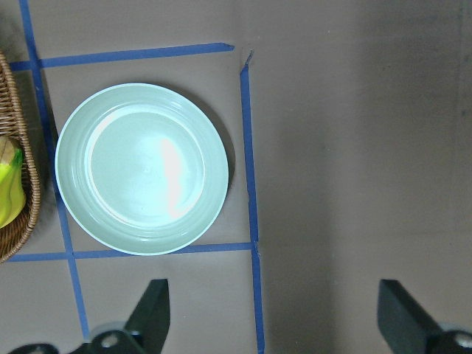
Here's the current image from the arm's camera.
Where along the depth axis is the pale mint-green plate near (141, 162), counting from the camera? Roughly 41.1 centimetres
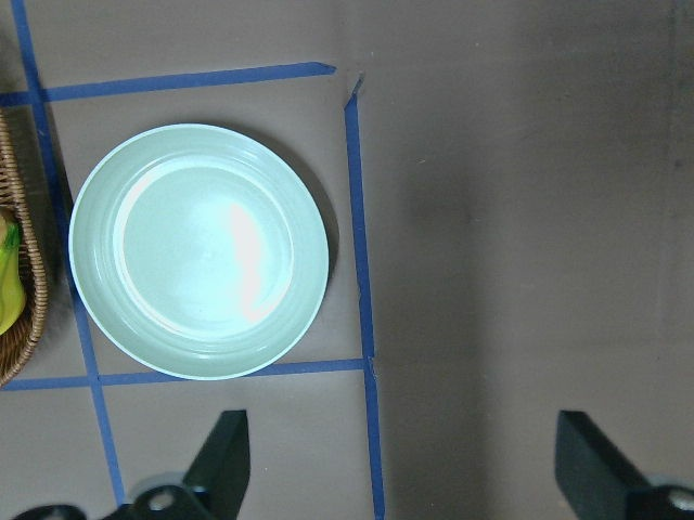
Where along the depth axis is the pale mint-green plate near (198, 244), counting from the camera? Roughly 40.5 centimetres
